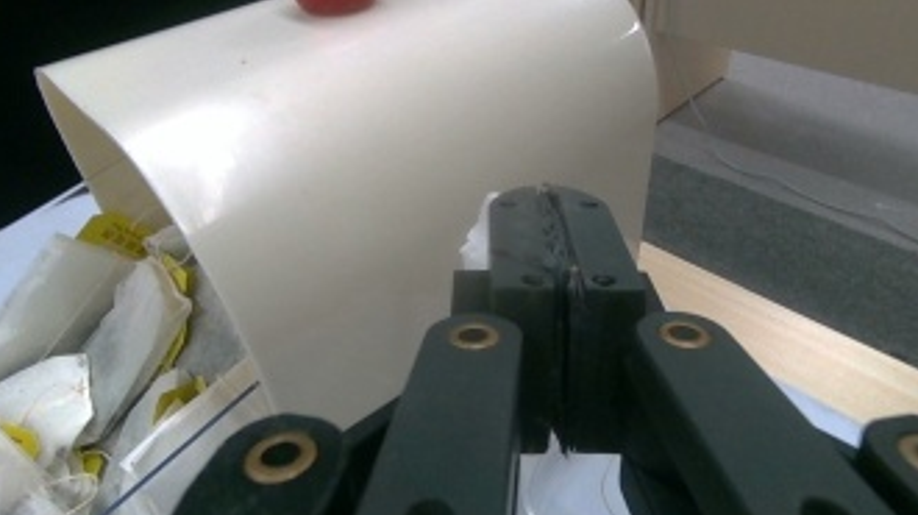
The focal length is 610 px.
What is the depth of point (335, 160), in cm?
13.3
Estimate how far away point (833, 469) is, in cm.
5.0
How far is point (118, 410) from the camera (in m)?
0.18
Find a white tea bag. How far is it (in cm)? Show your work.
Location: (59, 302)
Edges: (7, 375), (99, 245)
Size in pixels = sqrt((99 - 7)^2 + (375 - 245)^2) = 159 px
Real size: about 4.9 cm
Depth = focal length * real size / size in pixels = 610 * 4.9 / 159 = 18.8 cm
